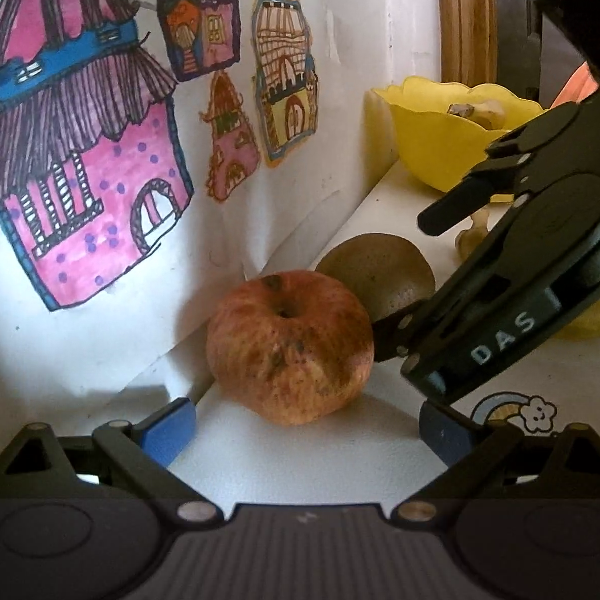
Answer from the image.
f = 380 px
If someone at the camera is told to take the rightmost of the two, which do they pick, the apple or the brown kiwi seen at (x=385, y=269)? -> the brown kiwi
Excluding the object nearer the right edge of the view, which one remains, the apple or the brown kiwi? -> the apple
